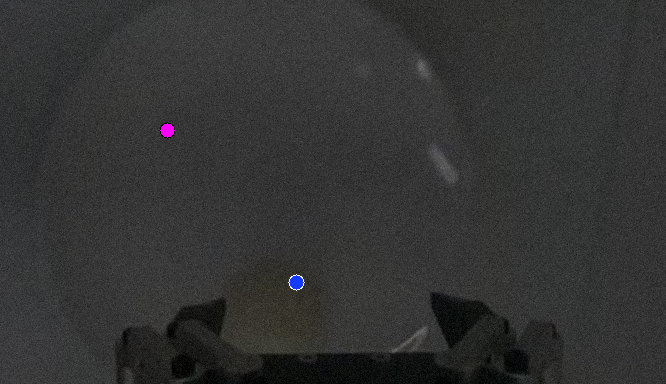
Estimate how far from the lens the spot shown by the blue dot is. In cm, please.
Approx. 38.1 centimeters.
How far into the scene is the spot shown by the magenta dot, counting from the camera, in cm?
Approx. 33.4 centimeters.
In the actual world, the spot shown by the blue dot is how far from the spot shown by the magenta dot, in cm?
Approx. 14.5 centimeters.
